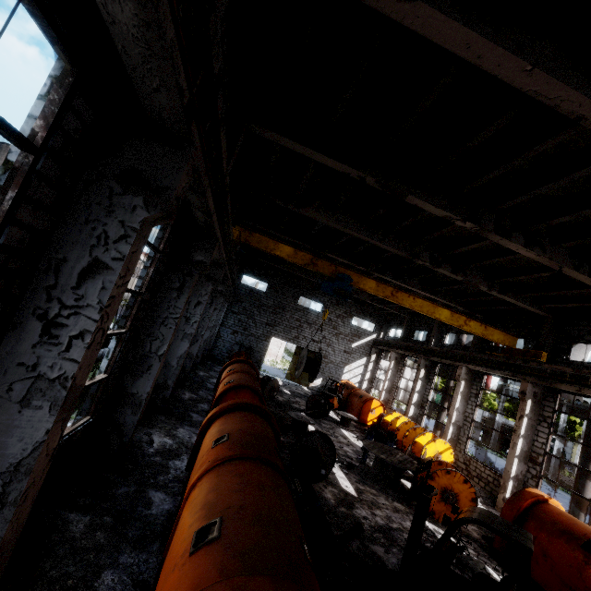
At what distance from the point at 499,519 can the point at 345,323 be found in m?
26.0

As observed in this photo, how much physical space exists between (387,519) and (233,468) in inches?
292

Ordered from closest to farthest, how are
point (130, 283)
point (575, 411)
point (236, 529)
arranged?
point (236, 529), point (575, 411), point (130, 283)

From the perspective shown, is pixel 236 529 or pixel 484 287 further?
pixel 484 287

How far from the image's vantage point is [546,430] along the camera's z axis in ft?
47.1

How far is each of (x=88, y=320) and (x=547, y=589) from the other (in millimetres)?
13945

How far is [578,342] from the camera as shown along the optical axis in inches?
570

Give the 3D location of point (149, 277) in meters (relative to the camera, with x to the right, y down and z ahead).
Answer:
(-3.52, -0.43, 7.10)

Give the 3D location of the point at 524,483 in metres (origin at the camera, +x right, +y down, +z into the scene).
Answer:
(11.21, 9.18, 14.43)

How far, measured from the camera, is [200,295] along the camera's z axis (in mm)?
12281

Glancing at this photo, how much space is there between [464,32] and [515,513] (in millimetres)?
13683

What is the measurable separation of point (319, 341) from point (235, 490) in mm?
27370

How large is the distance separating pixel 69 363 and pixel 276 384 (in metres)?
17.6

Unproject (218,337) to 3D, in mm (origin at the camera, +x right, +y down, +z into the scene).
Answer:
(-7779, 4239, 29812)

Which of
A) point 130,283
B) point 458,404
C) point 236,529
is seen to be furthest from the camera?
point 130,283

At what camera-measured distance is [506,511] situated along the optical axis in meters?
10.3

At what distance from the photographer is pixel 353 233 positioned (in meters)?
13.9

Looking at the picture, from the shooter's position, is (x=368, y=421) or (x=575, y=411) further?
(x=575, y=411)

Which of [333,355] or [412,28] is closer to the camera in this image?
[412,28]

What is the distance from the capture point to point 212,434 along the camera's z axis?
7512 mm

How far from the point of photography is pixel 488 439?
128ft

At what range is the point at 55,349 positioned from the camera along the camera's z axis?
330cm

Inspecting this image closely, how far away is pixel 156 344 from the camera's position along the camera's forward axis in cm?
776
